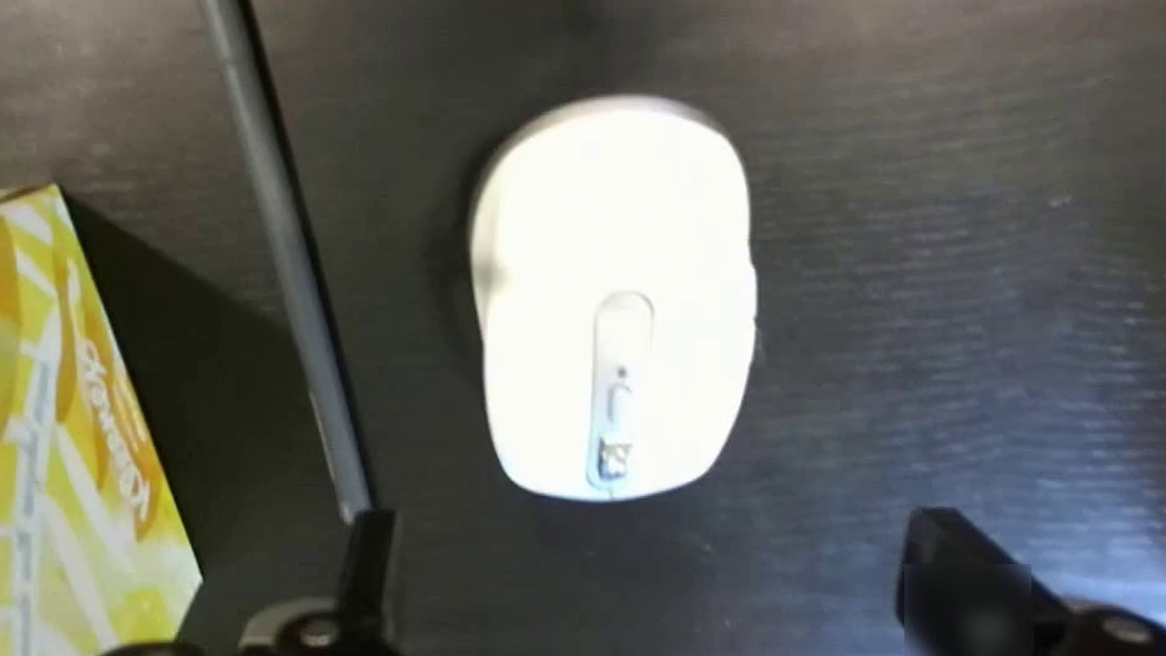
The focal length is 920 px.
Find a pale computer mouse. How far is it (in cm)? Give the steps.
Position in the image: (615, 285)
Opposite edges: (598, 98), (632, 498)
Size in pixels = √((632 − 598)² + (498 − 98)²) = 401 px
Actual size ≈ 9.0 cm
Depth = focal length × actual size ÷ size in pixels = 920 × 9.0 ÷ 401 = 20.6 cm
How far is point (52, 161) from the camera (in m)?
0.205
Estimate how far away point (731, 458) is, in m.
0.241
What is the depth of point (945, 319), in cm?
22.4
